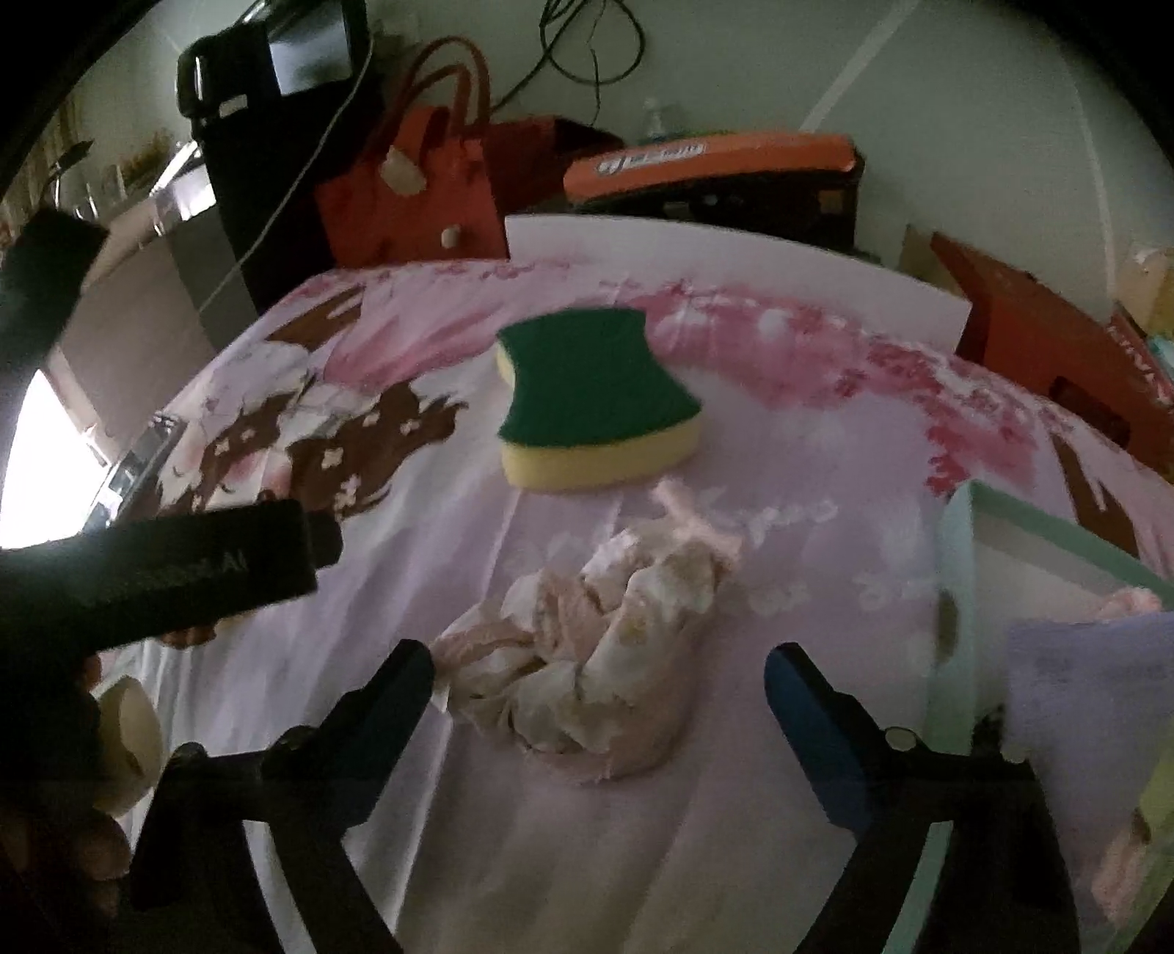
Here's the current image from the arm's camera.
[request] What gripper opening do I need for the green-topped yellow sponge at 599,400?
[reply] 2.7 inches.
[request] Range to the red tote bag at 412,197?
[reply] 14.6 inches.
[request] Which of the orange carton at 712,166 and the cartoon-printed pink cloth at 513,807 is at the greater distance from the camera?
[reply] The orange carton.
[request] Estimate, in the real 3D scene, the distance from the pale green open box at 954,587 to the cartoon-printed pink cloth at 513,807.
[reply] 6.2 inches.
